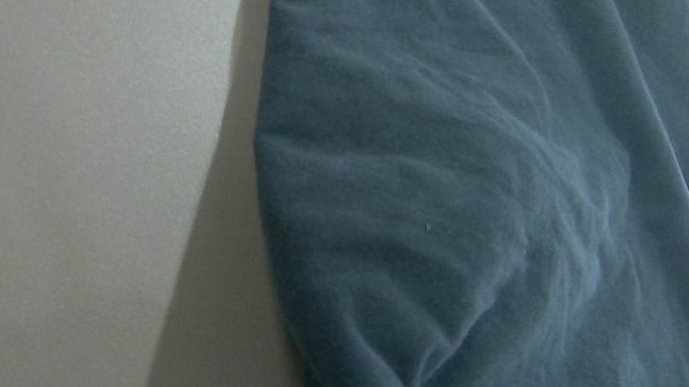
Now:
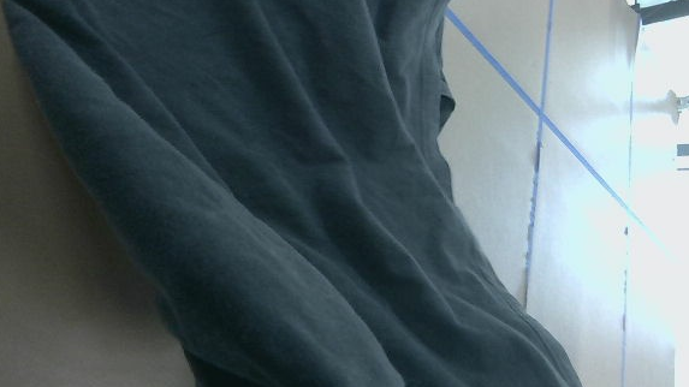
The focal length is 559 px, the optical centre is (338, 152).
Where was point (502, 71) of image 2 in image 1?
out of view
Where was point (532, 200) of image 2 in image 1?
out of view
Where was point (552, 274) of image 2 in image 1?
out of view
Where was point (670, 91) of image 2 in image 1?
out of view
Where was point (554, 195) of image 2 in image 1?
out of view
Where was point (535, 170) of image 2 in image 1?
out of view
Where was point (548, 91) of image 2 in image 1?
out of view
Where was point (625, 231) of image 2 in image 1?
out of view
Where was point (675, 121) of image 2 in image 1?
out of view
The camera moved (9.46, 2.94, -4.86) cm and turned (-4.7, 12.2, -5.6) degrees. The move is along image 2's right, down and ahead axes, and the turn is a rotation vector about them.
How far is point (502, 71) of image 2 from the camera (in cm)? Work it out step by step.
Match in image 1: out of view, so can't triangulate
Depth ≈ 61.5 cm
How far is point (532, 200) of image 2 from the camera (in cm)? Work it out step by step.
Match in image 1: out of view, so can't triangulate
Depth ≈ 65.4 cm
